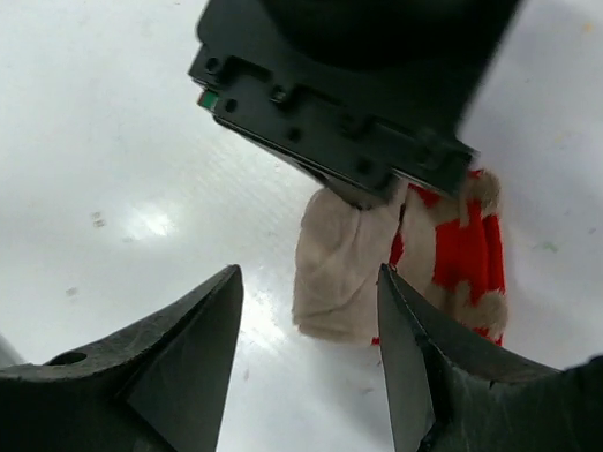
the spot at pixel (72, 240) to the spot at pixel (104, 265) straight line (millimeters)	24
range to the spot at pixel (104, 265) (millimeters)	242
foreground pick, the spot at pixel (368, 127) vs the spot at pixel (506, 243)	spot at pixel (368, 127)
